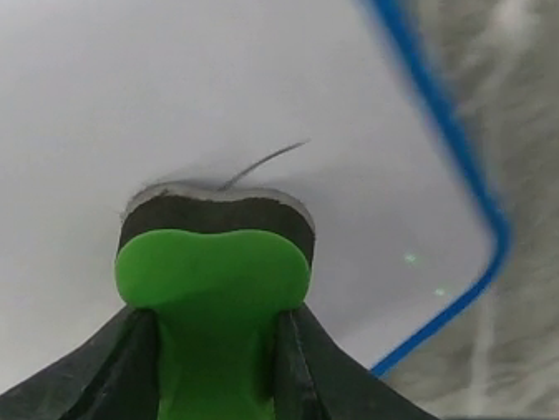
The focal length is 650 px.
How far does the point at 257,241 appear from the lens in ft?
0.430

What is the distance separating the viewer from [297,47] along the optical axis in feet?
0.726

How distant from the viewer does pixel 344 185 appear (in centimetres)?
22.5

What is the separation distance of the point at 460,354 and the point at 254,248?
12.8 cm

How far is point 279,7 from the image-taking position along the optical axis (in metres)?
0.220

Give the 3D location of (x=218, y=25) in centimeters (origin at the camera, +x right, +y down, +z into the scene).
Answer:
(-2.1, -6.2, 21.9)

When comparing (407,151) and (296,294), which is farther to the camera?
(407,151)

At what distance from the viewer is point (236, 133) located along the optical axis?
223mm

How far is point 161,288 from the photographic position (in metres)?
0.133

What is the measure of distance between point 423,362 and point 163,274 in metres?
0.130

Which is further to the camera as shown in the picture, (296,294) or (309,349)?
(296,294)

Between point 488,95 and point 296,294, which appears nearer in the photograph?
point 296,294

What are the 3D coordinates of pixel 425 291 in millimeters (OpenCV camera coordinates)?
(50, 28, 229)

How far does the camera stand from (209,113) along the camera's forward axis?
22.2cm

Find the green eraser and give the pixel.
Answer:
[214, 321]

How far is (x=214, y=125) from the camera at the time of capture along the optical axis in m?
0.222

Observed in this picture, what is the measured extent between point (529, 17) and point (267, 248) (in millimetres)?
143

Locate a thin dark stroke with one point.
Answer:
[279, 153]

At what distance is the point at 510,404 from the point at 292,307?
0.135 m
